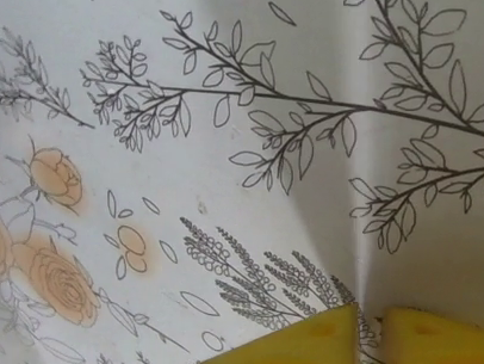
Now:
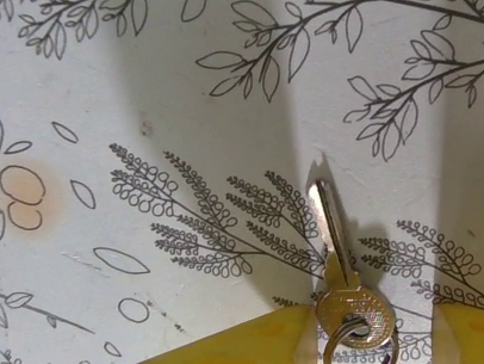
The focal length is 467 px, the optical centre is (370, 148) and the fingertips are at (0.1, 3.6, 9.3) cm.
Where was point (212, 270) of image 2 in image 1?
[262, 322]
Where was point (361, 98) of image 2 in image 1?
[363, 197]
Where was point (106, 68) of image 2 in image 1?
[170, 161]
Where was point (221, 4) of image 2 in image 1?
[240, 113]
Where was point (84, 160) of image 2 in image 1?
[165, 227]
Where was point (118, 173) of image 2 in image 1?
[188, 239]
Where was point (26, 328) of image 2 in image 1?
[148, 339]
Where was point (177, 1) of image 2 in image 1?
[209, 111]
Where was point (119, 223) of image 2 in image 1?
[194, 276]
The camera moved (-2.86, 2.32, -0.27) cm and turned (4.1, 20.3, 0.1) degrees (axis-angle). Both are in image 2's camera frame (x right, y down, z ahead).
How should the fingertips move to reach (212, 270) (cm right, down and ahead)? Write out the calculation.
Match in image 1: (262, 322)
Lens distortion: small
Without the rotation = (262, 322) rotated by (-4.1, -20.3, -0.1) degrees = (56, 395)
Shift in x = 56 − 212 = -156 px
Pixels from centre = 56 − 370 = -314 px
Depth = (focal length × move right − pixels from centre × move ahead) / shift = (467 × (-2.86) − (-314) × (-0.27)) / (-156) = (-1335.62 − 84.78) / (-156) = -1420.4 / (-156) = 9.1 cm
Right of the camera = (x − centre x) × depth / focal length = (212 − 370) × 9.1 / 467 = -3.1 cm
Down from the camera = (y − centre y) × depth / focal length = (270 − 148) × 9.1 / 467 = 2.4 cm
From the fingertips = (right, down, depth) − fingertips = (-3.1, 2.4, 9.1) − (0.1, 3.6, 9.3) = (-3.2, -1.2, -0.2) cm
Would closing now pinch that exact spot? maybe
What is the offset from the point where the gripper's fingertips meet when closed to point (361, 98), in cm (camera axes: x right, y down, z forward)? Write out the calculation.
Match in image 1: (363, 197)
Lens distortion: small
Without the rotation = (363, 197) rotated by (-4.1, -20.3, -0.1) degrees = (188, 236)
Shift in x = 188 − 361 = -173 px
Pixels from centre = 188 − 370 = -182 px
Depth = (focal length × move right − pixels from centre × move ahead) / shift = (467 × (-2.86) − (-182) × (-0.27)) / (-173) = (-1335.62 − 49.14) / (-173) = -1384.76 / (-173) = 8.0 cm
Right of the camera = (x − centre x) × depth / focal length = (361 − 370) × 8.0 / 467 = -0.2 cm
Down from the camera = (y − centre y) × depth / focal length = (98 − 148) × 8.0 / 467 = -0.9 cm
From the fingertips = (right, down, depth) − fingertips = (-0.2, -0.9, 8.0) − (0.1, 3.6, 9.3) = (-0.3, -4.5, -1.3) cm
Would closing now pinch that exact spot? no
